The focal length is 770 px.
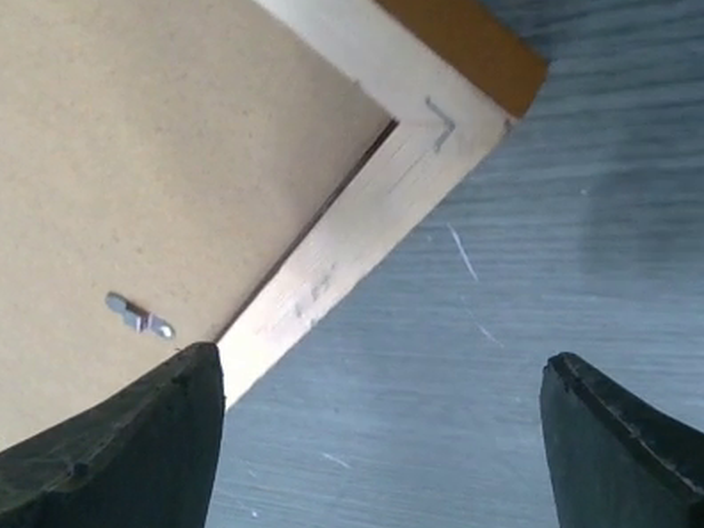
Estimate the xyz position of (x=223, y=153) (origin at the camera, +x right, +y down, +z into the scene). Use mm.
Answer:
(-28, -24, 173)

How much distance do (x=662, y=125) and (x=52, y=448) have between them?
109mm

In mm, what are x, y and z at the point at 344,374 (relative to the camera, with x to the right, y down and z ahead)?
(-2, 32, 224)

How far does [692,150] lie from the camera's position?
0.133 m

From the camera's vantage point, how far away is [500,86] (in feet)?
0.408

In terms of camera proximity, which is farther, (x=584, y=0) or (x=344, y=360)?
(x=344, y=360)

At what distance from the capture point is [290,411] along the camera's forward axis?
250mm

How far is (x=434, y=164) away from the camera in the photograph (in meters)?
0.135

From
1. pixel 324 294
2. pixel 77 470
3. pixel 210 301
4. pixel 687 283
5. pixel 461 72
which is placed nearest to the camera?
pixel 77 470

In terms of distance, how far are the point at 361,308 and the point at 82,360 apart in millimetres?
123

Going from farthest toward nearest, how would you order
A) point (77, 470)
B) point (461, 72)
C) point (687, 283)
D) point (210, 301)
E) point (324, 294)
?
1. point (210, 301)
2. point (324, 294)
3. point (687, 283)
4. point (461, 72)
5. point (77, 470)

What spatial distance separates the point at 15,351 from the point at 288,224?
0.163m

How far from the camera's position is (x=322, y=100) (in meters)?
0.151

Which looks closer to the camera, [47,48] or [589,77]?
[589,77]

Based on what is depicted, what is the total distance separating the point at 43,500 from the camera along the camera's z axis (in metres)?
0.078

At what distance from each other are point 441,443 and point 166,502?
12.5 centimetres

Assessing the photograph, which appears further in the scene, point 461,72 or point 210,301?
point 210,301

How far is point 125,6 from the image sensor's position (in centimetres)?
15.7

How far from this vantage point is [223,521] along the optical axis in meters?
0.337

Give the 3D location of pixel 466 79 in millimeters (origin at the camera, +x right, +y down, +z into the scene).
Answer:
(18, -29, 121)

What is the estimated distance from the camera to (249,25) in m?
0.147

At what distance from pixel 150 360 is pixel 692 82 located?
18.6cm

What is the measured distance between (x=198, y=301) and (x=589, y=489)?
0.431 ft
